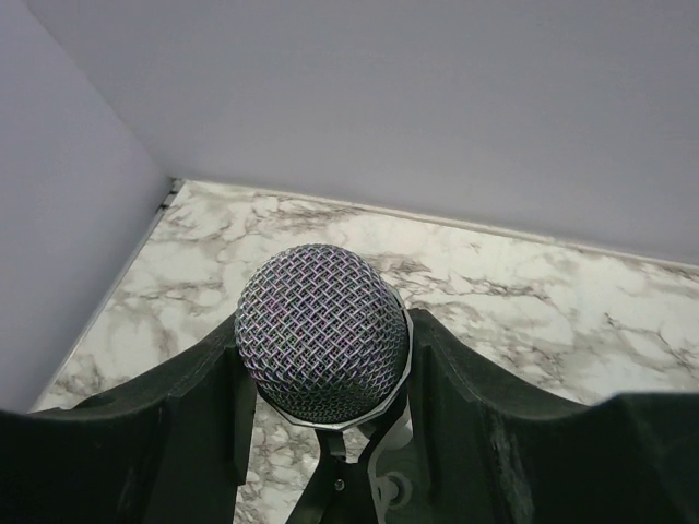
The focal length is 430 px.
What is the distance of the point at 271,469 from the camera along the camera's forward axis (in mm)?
464

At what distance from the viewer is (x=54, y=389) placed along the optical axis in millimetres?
564

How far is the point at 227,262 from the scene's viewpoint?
616 mm

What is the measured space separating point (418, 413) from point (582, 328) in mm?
425

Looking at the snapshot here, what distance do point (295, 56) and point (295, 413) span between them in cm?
41.8

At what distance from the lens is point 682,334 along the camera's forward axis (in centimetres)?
45.6

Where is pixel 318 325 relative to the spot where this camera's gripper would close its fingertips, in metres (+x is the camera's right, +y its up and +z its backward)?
(-0.003, 0.004, 0.039)

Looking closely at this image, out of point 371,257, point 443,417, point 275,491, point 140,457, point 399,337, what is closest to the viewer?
point 140,457

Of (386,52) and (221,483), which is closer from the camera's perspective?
(221,483)

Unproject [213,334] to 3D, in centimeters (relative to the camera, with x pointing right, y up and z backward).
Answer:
(-3.8, -1.9, -11.7)

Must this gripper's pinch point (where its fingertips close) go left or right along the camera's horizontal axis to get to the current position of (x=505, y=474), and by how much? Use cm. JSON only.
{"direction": "right", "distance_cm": 2.7}

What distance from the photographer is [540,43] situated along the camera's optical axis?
0.35 m

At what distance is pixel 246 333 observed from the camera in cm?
11.3

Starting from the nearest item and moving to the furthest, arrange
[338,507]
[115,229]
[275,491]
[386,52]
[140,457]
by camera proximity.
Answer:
[140,457] → [338,507] → [386,52] → [275,491] → [115,229]

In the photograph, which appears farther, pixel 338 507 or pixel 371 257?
pixel 371 257

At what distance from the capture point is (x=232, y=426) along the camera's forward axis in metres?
0.11

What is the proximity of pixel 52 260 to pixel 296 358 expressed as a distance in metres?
0.62

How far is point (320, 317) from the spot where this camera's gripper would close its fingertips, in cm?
4.0

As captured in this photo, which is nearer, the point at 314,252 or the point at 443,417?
the point at 443,417

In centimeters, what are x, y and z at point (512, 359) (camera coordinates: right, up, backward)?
(17.8, -10.6, -47.5)

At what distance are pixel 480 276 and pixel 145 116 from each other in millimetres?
522

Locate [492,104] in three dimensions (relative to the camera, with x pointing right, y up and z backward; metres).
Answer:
(0.135, 0.155, -0.414)

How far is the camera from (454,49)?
0.38 m

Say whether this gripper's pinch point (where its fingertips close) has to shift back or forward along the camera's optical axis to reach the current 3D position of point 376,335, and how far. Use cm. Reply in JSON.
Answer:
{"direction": "back", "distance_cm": 3.7}

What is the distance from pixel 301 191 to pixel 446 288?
269mm

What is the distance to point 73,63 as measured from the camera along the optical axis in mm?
560

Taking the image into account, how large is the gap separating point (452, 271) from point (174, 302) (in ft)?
1.26
